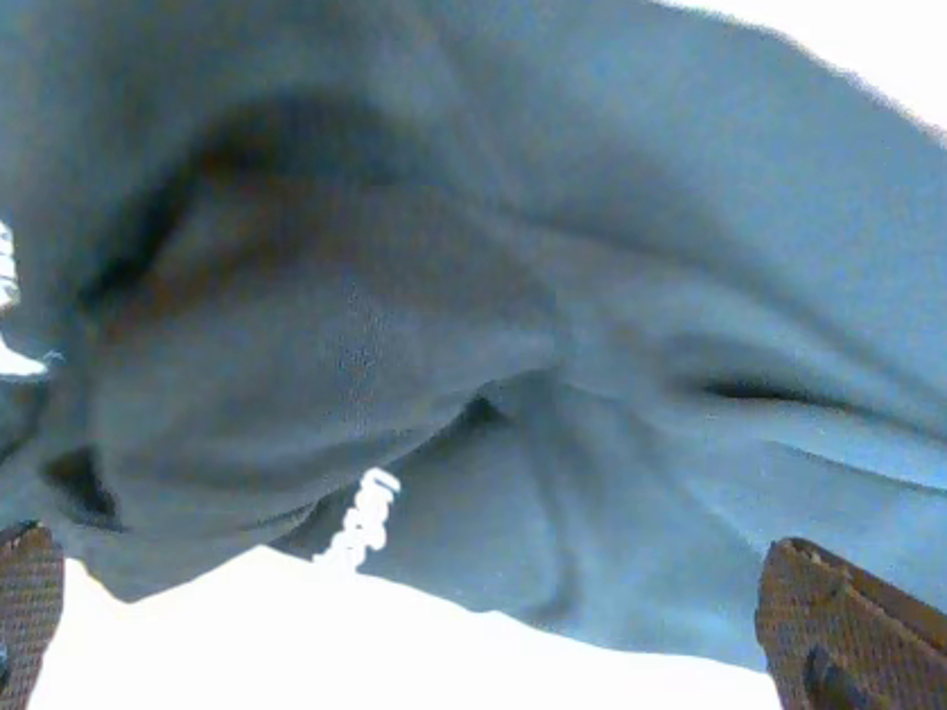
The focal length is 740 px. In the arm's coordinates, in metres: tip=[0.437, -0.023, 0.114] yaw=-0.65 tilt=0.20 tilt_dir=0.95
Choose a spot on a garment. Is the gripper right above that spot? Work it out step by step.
Garment: pixel (480, 234)
Going straight down, the gripper lands at: (412, 349)
Error right in the image ≈ 0.018 m
Error up in the image ≈ 0.025 m
Image right, in the arm's axes = (cos(yaw), sin(yaw)) = (cos(-0.65), sin(-0.65)) = (0.796, -0.605)
Image up, in the arm's axes = (-sin(yaw), cos(yaw)) = (0.605, 0.796)
Move = error right × image right + error up × image up = 0.018 × (0.796, -0.605) + 0.025 × (0.605, 0.796) = (0.029, 0.009) m
New position = tip + move = (0.437, -0.023) + (0.029, 0.009) = (0.466, -0.014) m
Distance to move = √(0.029² + 0.009²) = 0.030 m
Lined up (within 0.02 m)? 0.030 ≥ 0.02, so no
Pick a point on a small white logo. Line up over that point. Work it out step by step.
Small white logo: pixel (362, 525)
Going straight down, the gripper lands at: (412, 349)
Error right in the image ≈ -0.015 m
Error up in the image ≈ -0.066 m
Image right, in the arm's axes = (cos(yaw), sin(yaw)) = (cos(-0.65), sin(-0.65)) = (0.796, -0.605)
Image up, in the arm's axes = (-sin(yaw), cos(yaw)) = (0.605, 0.796)
Move = error right × image right + error up × image up = -0.015 × (0.796, -0.605) + (-0.066) × (0.605, 0.796) = (-0.052, -0.043) m
New position = tip + move = (0.437, -0.023) + (-0.052, -0.043) = (0.385, -0.066) m
Distance to move = √((-0.052)² + (-0.043)²) = 0.067 m
Lined up before moving (within 0.02 m)? 0.067 ≥ 0.02, so no
